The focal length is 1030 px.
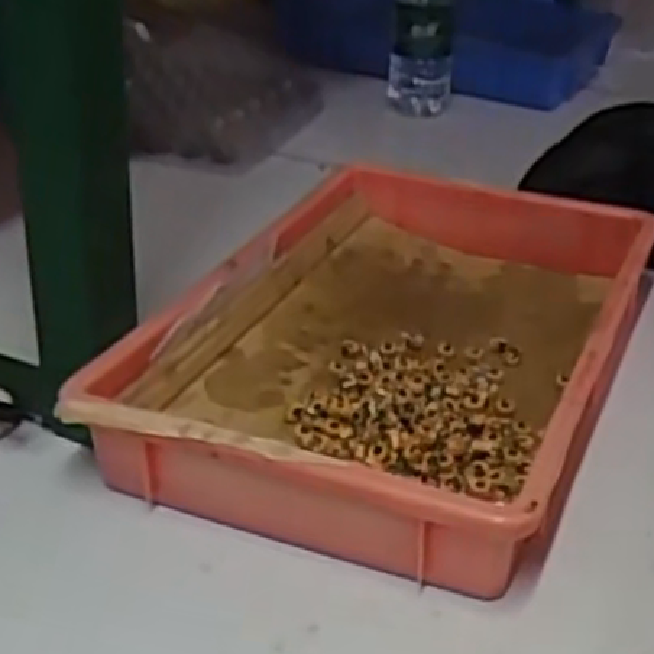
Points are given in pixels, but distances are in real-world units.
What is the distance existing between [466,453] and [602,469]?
3.14 inches

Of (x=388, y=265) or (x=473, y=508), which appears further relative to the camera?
(x=388, y=265)

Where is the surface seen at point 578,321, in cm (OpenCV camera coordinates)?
(17.4, -0.3, 70.2)

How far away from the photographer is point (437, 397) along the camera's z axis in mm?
594

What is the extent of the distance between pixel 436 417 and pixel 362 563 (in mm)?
105

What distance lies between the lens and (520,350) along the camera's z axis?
651mm

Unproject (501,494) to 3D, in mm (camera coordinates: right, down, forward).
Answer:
(91, 87, 528)

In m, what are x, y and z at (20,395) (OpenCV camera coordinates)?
(-0.170, 0.039, 0.596)

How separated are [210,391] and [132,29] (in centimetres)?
70.1

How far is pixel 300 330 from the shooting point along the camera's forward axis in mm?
670

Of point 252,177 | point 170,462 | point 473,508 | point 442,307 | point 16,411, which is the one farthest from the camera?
point 252,177

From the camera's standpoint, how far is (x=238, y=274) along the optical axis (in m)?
0.654

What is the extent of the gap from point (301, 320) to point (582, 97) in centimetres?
65.8

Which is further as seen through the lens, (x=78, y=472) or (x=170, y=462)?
(x=78, y=472)

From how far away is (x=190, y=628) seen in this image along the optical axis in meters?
0.472

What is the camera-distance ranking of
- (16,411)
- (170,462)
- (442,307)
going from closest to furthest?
(170,462), (16,411), (442,307)

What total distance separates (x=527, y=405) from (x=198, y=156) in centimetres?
48.0

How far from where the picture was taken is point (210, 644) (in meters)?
0.463

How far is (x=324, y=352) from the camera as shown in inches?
25.71

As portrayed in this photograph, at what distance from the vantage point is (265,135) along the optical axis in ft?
3.288

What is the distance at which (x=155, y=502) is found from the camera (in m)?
0.543

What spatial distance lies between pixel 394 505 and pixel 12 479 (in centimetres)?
22.0

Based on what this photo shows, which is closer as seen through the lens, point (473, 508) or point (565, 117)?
point (473, 508)
